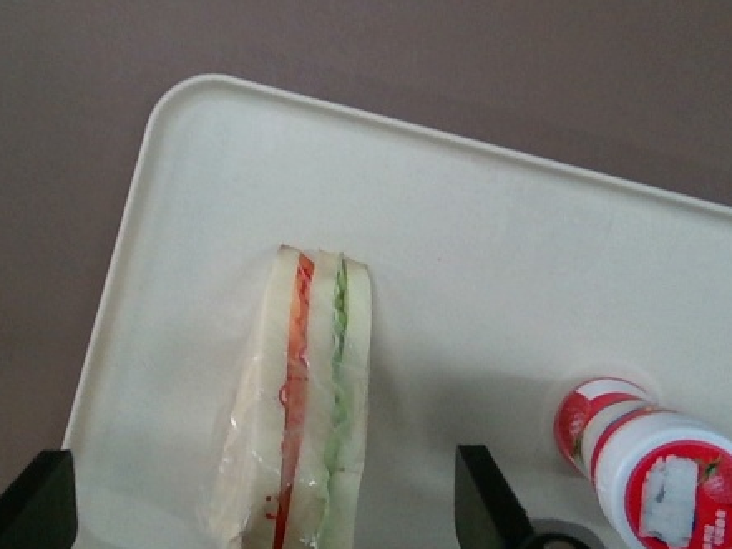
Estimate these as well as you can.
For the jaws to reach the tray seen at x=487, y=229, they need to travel 3.9 in right, 0.9 in up and 6.2 in forward.
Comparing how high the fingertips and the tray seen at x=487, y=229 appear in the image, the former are lower.
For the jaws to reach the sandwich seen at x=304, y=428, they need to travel 0.4 in right, 1.6 in down and 2.9 in forward.
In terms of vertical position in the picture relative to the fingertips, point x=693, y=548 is further down.
